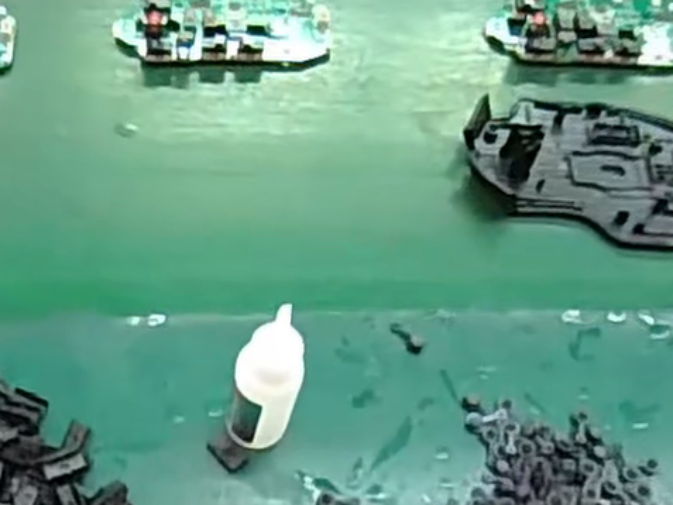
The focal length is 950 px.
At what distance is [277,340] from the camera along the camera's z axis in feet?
0.950

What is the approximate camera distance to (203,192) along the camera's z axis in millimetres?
405

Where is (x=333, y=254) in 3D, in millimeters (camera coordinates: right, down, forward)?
(-4, 2, 398)

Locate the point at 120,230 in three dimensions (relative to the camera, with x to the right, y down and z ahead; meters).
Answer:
(-0.091, -0.009, 0.387)

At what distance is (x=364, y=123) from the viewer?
1.437 feet

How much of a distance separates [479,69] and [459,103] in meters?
0.029

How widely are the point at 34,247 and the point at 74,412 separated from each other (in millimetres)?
81

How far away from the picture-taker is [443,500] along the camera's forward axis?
1.095 ft

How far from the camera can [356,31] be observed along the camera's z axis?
0.476 metres

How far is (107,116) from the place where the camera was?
0.418 m

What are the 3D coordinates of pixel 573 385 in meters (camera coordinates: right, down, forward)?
(0.085, 0.051, 0.370)

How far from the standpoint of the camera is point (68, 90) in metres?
0.421

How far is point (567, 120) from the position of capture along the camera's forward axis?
458mm

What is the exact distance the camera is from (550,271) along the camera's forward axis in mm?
406

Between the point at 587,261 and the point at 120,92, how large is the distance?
0.213 m
